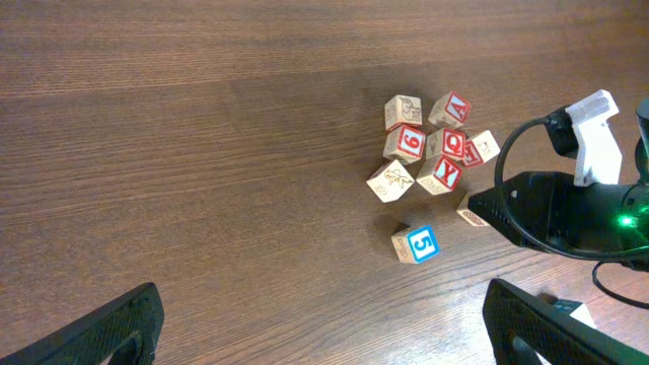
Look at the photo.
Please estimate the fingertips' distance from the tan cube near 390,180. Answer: Around 25 centimeters
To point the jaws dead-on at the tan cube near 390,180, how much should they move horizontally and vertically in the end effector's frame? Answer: 7 centimeters right, 7 centimeters down
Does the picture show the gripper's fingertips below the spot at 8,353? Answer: No
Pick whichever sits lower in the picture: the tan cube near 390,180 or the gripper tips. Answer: The gripper tips
